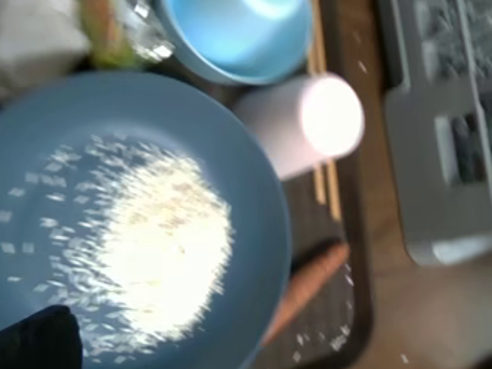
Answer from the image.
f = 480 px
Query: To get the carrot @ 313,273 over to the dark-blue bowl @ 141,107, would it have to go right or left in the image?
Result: Left
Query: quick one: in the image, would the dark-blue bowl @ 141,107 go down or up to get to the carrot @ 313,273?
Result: Down
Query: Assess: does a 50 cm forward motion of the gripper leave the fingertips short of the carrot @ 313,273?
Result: No
